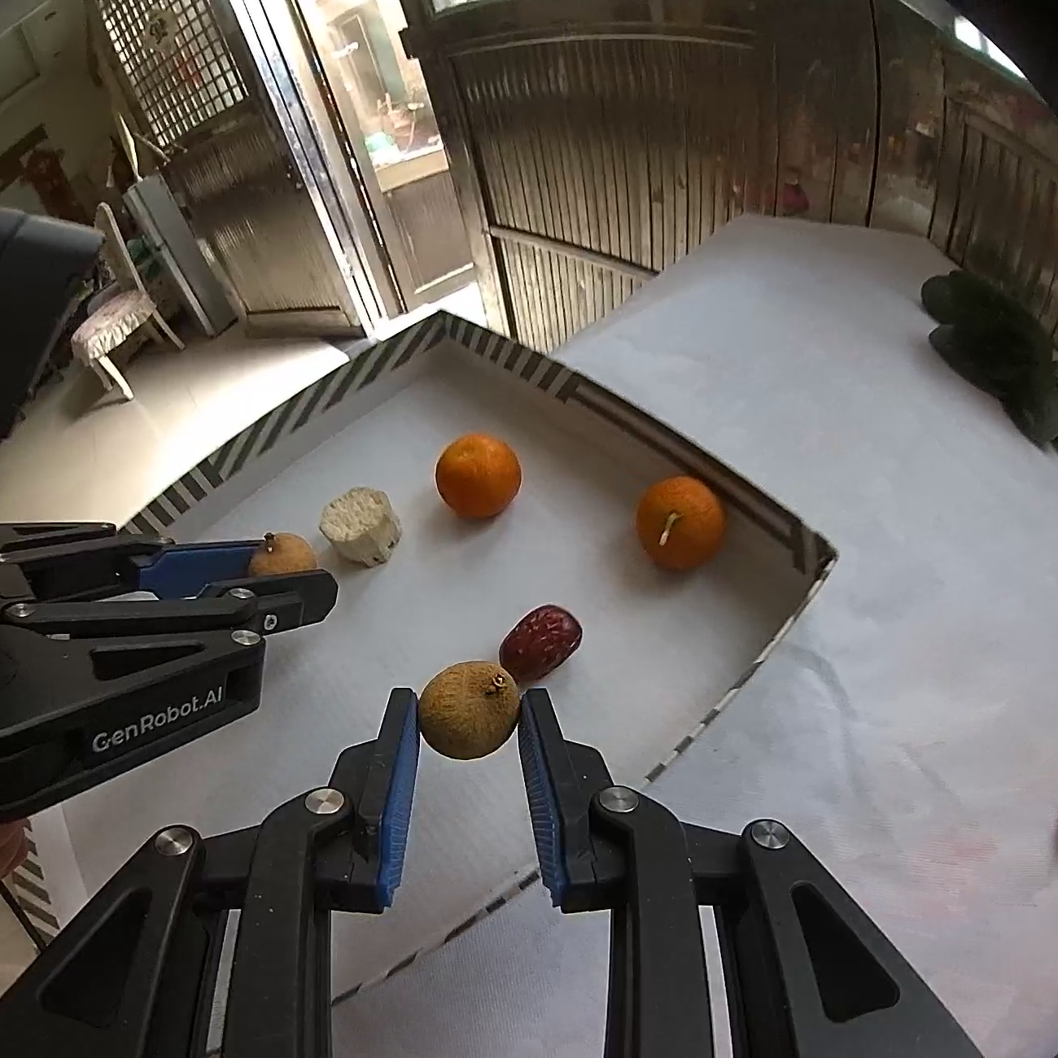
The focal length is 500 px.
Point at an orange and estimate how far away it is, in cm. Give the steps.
Location: (479, 475)
Edge pixels: (448, 505), (508, 445)
Apparent size = √((508 − 448)² + (505 − 445)²) = 85 px
Real size ≈ 3.3 cm
Distance from the camera = focal length × real size ÷ apparent size = 500 × 3.3 ÷ 85 = 19.4 cm
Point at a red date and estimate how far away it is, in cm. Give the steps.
Location: (543, 640)
Edge pixels: (518, 622), (560, 664)
Apparent size = √((560 − 518)² + (664 − 622)²) = 59 px
Real size ≈ 1.9 cm
Distance from the camera = focal length × real size ÷ apparent size = 500 × 1.9 ÷ 59 = 16.1 cm
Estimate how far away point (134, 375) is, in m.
2.313
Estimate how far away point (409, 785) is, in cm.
9.5
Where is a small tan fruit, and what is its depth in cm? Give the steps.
Location: (470, 699)
Edge pixels: (418, 710), (518, 710)
Apparent size = 518 − 418 = 100 px
Real size ≈ 2.3 cm
Distance from the camera = focal length × real size ÷ apparent size = 500 × 2.3 ÷ 100 = 11.5 cm
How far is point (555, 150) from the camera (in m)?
0.599
